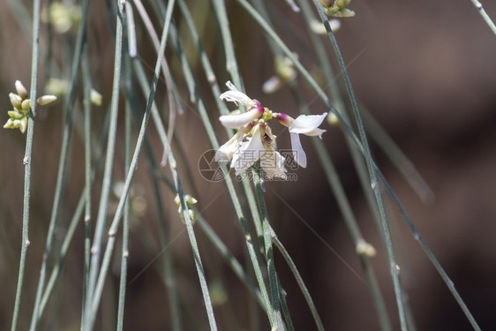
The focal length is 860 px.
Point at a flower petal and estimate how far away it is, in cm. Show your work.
Position in the image: (248, 153)
Opposite edges: (236, 174), (259, 129)
Span in pixels = √((259 − 236)² + (174 − 129)²) = 51 px
Physical span ≈ 1.2 cm
Distance from the camera = focal length × physical span / span in pixels = 860 × 1.2 / 51 = 20.2 cm
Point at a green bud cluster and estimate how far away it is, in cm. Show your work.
Position in the image: (23, 107)
Opposite edges: (7, 128), (42, 95)
Span in pixels = √((42 − 7)² + (128 − 95)²) = 48 px
Physical span ≈ 1.2 cm
Distance from the camera = focal length × physical span / span in pixels = 860 × 1.2 / 48 = 21.5 cm
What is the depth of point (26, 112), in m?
0.220
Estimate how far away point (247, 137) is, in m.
0.207
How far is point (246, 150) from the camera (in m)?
0.200
